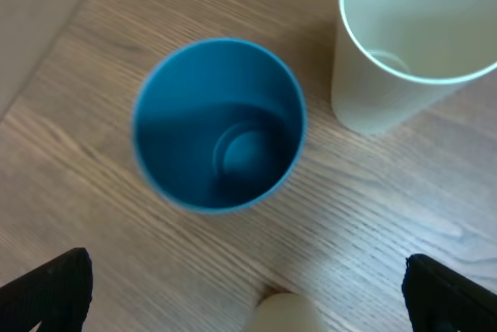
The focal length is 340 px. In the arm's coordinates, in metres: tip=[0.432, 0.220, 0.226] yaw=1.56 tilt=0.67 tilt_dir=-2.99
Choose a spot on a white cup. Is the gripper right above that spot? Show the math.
White cup: pixel (446, 4)
Going straight down, the gripper lands at: (280, 232)
Error right in the image ~ 0.111 m
Error up in the image ~ 0.144 m
Image right, in the arm's axes = (cos(yaw), sin(yaw)) = (cos(1.56), sin(1.56)) = (0.011, 1.000)
Image up, in the arm's axes = (-sin(yaw), cos(yaw)) = (-1.000, 0.011)
Move = error right * image right + error up * image up = 0.111 * (0.011, 1.000) + 0.144 * (-1.000, 0.011) = (-0.143, 0.113) m
Target = tip + move = (0.432, 0.220) + (-0.143, 0.113) = (0.289, 0.333) m
Distance to move = sqrt((-0.143)**2 + 0.113**2) = 0.182 m
Lined up (within 0.02 m)? 0.182 >= 0.02, so no
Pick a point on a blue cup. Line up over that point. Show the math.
Blue cup: pixel (215, 68)
Going straight down, the gripper lands at: (280, 232)
Error right in the image ~ -0.033 m
Error up in the image ~ 0.104 m
Image right, in the arm's axes = (cos(yaw), sin(yaw)) = (cos(1.56), sin(1.56)) = (0.011, 1.000)
Image up, in the arm's axes = (-sin(yaw), cos(yaw)) = (-1.000, 0.011)
Move = error right * image right + error up * image up = -0.033 * (0.011, 1.000) + 0.104 * (-1.000, 0.011) = (-0.104, -0.032) m
Target = tip + move = (0.432, 0.220) + (-0.104, -0.032) = (0.328, 0.188) m
Distance to move = sqrt((-0.104)**2 + (-0.032)**2) = 0.109 m
Lined up to begin with (within 0.02 m)? 0.109 >= 0.02, so no
